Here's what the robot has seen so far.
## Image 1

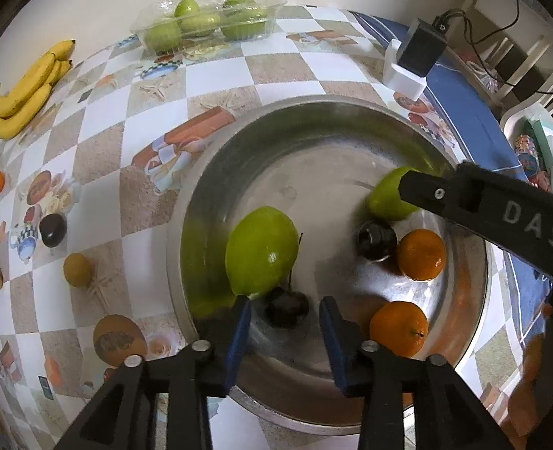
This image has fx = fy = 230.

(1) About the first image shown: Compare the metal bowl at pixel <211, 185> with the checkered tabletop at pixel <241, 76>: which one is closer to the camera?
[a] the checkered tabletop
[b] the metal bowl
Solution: b
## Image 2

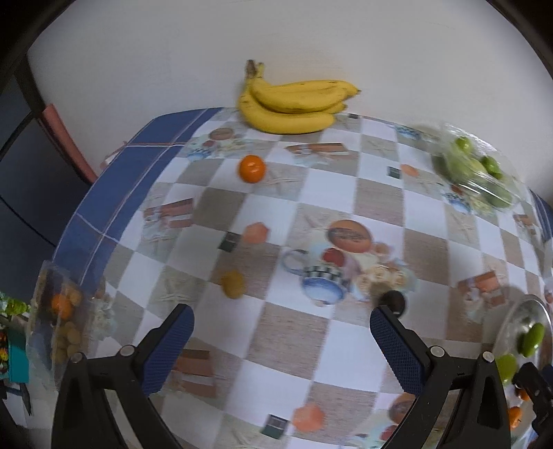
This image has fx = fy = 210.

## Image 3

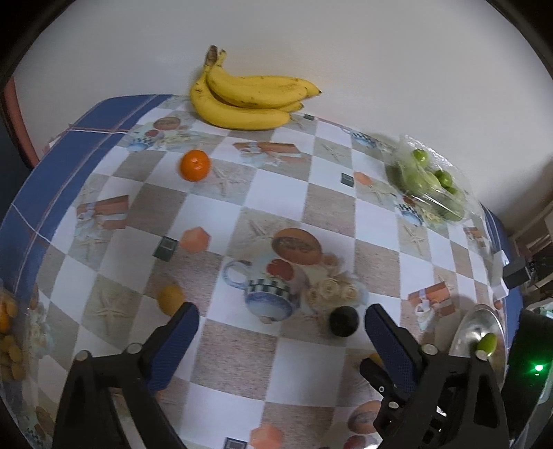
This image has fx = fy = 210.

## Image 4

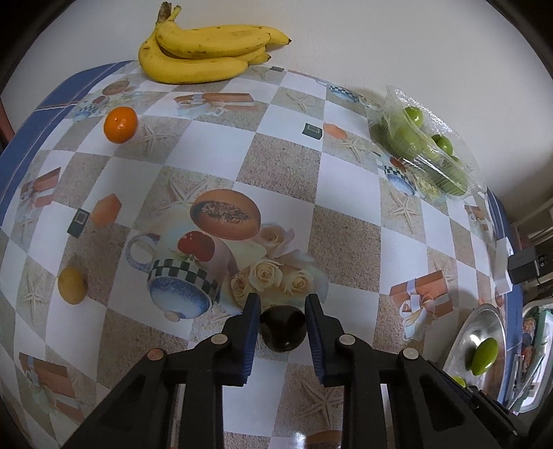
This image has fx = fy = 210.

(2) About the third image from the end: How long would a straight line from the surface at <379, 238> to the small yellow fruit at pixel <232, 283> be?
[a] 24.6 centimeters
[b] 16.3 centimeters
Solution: b
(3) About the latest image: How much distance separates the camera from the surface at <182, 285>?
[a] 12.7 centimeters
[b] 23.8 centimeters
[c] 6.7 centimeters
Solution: a
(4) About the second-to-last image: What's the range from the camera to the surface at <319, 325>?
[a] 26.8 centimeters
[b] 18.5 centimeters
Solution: b
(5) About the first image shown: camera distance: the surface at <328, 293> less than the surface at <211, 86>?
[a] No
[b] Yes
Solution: b
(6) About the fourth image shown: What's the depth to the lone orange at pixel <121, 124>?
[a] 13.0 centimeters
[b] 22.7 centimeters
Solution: a
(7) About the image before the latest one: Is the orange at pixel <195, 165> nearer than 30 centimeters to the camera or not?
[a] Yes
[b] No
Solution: a
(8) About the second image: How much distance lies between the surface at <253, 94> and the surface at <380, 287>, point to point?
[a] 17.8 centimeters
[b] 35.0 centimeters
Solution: b
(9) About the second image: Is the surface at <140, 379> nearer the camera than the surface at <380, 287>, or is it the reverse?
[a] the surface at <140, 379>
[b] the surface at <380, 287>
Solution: a
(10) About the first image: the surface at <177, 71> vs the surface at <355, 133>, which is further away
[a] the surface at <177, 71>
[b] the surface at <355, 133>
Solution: a
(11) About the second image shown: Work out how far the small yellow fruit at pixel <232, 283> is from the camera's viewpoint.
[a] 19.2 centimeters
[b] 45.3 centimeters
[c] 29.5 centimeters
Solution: a
